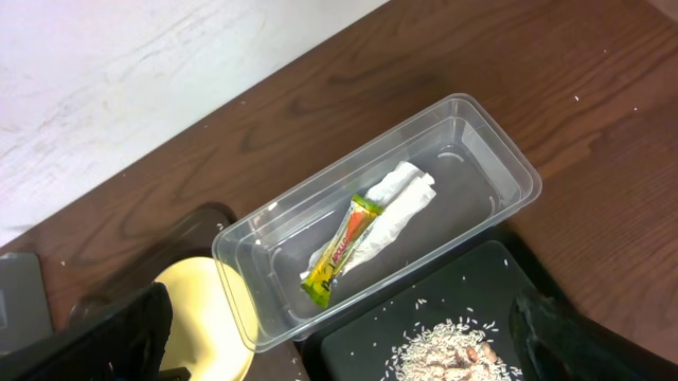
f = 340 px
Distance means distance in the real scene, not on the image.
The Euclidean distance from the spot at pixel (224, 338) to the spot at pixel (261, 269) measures 103 mm.
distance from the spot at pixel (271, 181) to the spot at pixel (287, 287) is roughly 151 mm
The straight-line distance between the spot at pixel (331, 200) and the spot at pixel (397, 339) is 183 mm.
